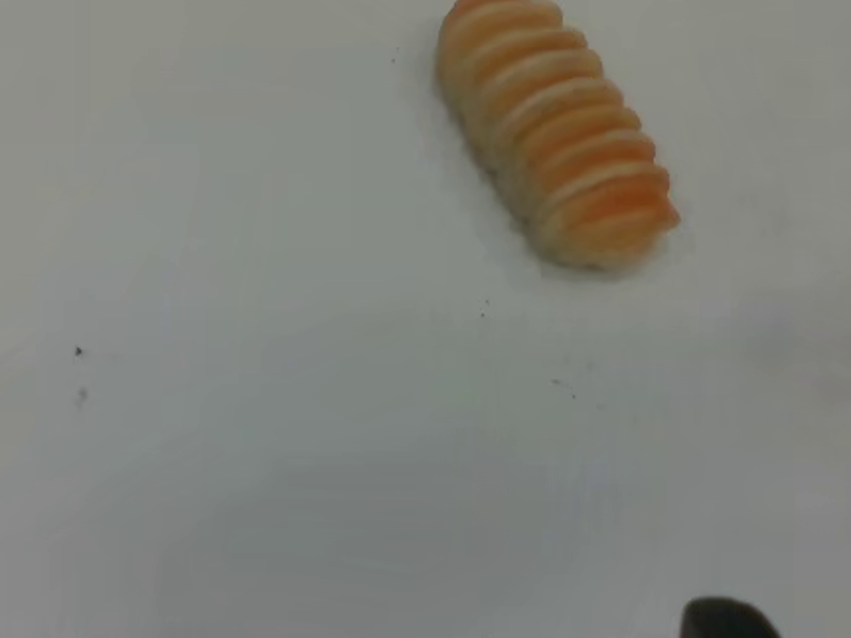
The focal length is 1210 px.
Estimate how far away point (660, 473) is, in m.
0.455
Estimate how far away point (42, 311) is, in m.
0.483
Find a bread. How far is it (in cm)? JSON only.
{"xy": [553, 129], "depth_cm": 49.2}
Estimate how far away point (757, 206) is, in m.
0.514
